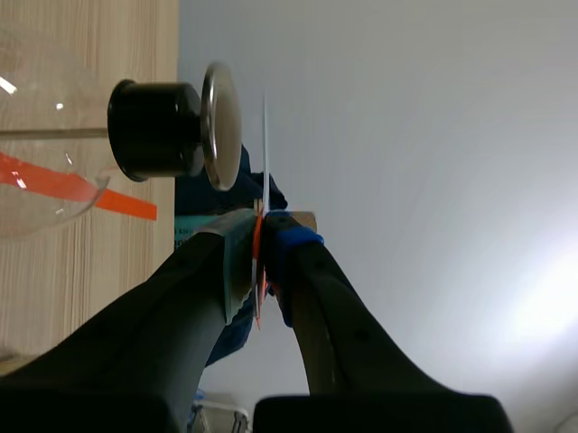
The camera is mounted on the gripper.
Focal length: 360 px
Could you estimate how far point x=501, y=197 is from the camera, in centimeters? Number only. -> 111.5
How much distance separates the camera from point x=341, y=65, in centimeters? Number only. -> 92.0
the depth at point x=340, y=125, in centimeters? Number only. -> 100.2
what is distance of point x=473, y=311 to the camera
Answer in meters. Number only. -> 1.428
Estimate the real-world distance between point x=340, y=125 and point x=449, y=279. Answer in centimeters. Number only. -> 74.2
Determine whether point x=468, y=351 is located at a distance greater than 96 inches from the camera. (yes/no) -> No.
